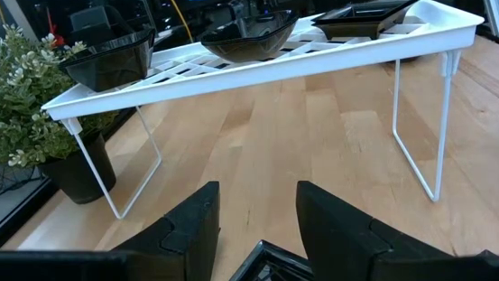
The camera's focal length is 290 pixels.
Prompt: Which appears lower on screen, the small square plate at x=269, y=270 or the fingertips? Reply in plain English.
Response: In the picture, the small square plate at x=269, y=270 appears lower than the fingertips.

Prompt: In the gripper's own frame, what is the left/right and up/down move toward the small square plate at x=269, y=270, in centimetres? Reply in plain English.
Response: To line the gripper up with the small square plate at x=269, y=270 in its own frame, it should move 2.1cm right and 12.2cm down.

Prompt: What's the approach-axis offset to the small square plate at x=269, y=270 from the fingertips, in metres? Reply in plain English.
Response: In the pointing direction, the distance still to close between the jaws and the small square plate at x=269, y=270 is 0.092m.

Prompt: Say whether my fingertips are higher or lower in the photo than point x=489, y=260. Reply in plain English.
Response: The fingertips are higher in the photo.

